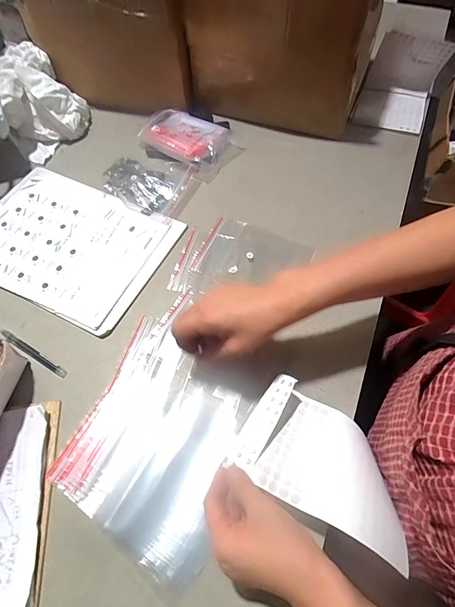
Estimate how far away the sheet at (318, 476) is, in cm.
38.1
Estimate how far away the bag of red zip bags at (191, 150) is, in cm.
66.6
